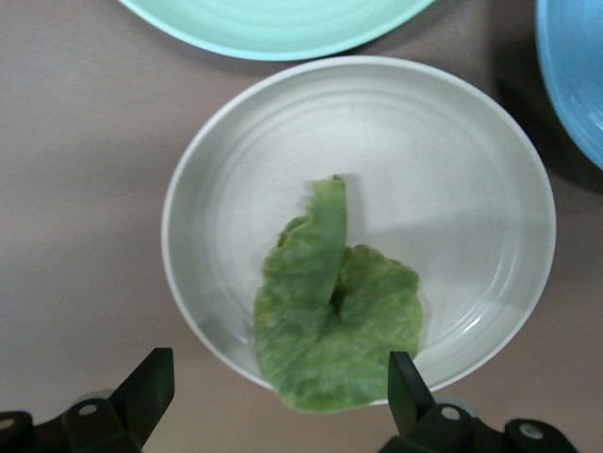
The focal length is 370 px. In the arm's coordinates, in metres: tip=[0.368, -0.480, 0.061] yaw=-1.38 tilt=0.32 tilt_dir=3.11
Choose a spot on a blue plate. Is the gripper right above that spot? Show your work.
Blue plate: at (568, 25)
Going straight down, the gripper lands at: (292, 306)
Gap right in the image ≈ 0.113 m
Gap up in the image ≈ 0.138 m
Image right, in the arm's axes = (cos(yaw), sin(yaw)) = (cos(-1.38), sin(-1.38)) = (0.190, -0.982)
Image up, in the arm's axes = (-sin(yaw), cos(yaw)) = (0.982, 0.190)
Move = gap right · image right + gap up · image up = 0.113 · (0.190, -0.982) + 0.138 · (0.982, 0.190) = (0.157, -0.085) m
Target = tip + move = (0.368, -0.480) + (0.157, -0.085) = (0.525, -0.565) m
Distance to move = √(0.157² + (-0.085)²) = 0.179 m
Lined up (within 0.02 m)? 0.179 ≥ 0.02, so no
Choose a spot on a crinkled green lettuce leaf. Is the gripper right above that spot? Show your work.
Crinkled green lettuce leaf: at (337, 306)
Going straight down, the gripper lands at: (292, 306)
Gap right in the image ≈ 0.027 m
Gap up in the image ≈ -0.004 m
Image right, in the arm's axes = (cos(yaw), sin(yaw)) = (cos(-1.38), sin(-1.38)) = (0.190, -0.982)
Image up, in the arm's axes = (-sin(yaw), cos(yaw)) = (0.982, 0.190)
Move = gap right · image right + gap up · image up = 0.027 · (0.190, -0.982) + (-0.004) · (0.982, 0.190) = (0.001, -0.027) m
Target = tip + move = (0.368, -0.480) + (0.001, -0.027) = (0.369, -0.507) m
Distance to move = √(0.001² + (-0.027)²) = 0.027 m
Lined up (within 0.02 m)? 0.027 ≥ 0.02, so no
